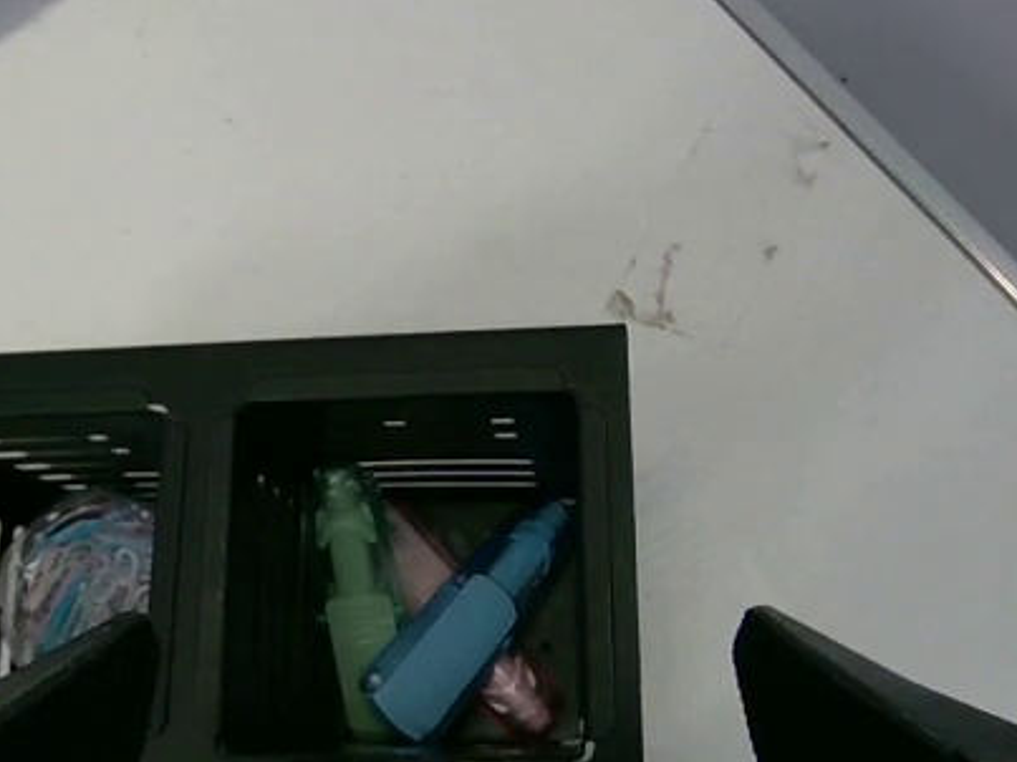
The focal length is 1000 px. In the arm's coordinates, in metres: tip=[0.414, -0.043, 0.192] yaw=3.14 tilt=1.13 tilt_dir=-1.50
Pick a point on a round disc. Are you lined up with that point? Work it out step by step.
Round disc: pixel (76, 563)
Spot straight below the gripper: (528, 682)
Error right in the picture ≈ -0.121 m
Error up in the picture ≈ 0.031 m
Picture right, in the arm's axes = (cos(yaw), sin(yaw)) = (cos(3.14), sin(3.14)) = (-1.000, 0.002)
Picture up, in the arm's axes = (-sin(yaw), cos(yaw)) = (-0.002, -1.000)
Move = error right · picture right + error up · picture up = -0.121 · (-1.000, 0.002) + 0.031 · (-0.002, -1.000) = (0.121, -0.031) m
Target = tip + move = (0.414, -0.043) + (0.121, -0.031) = (0.535, -0.074) m
Length of the move = √(0.121² + (-0.031)²) = 0.125 m
Lined up (within 0.02 m)? 0.125 ≥ 0.02, so no
